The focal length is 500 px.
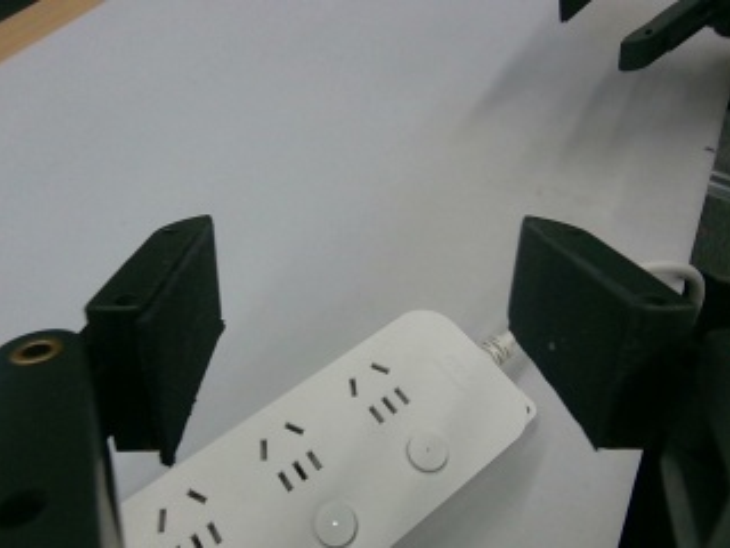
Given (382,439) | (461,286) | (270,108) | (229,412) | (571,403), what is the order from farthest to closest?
(270,108) → (461,286) → (229,412) → (382,439) → (571,403)

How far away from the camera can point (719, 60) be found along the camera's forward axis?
390 millimetres

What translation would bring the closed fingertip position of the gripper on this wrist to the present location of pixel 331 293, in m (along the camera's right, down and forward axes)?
(-0.020, 0.008, 0.149)

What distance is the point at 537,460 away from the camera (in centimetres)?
21.5

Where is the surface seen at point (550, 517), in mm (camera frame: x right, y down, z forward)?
(74, 98, 203)

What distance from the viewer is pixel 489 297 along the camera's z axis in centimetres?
26.2

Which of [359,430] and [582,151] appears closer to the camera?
[359,430]

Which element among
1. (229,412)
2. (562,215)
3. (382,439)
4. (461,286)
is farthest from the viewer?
(562,215)

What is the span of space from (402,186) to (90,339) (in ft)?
0.825

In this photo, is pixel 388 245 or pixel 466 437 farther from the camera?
pixel 388 245

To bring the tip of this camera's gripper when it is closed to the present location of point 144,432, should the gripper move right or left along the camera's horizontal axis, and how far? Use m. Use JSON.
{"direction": "left", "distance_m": 0.038}

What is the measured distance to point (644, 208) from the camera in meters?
0.301

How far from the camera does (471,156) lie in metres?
0.325

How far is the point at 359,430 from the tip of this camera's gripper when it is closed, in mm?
97

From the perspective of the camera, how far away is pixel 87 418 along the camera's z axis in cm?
5.9

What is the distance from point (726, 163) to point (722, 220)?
0.709 ft

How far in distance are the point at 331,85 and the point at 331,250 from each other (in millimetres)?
154

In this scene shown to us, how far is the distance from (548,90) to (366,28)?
158 millimetres

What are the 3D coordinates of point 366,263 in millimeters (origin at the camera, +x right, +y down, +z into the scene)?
(0, -6, 273)

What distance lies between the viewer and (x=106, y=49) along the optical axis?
39.4 centimetres

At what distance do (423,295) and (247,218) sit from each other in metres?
0.113

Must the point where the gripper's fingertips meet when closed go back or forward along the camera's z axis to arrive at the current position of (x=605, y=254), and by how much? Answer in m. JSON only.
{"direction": "back", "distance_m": 0.019}

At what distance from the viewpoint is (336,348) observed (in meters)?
0.243

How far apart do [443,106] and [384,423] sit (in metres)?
0.245

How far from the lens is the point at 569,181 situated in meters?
0.313

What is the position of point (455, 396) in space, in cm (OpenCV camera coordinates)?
(3.5, 4.8, 19.9)
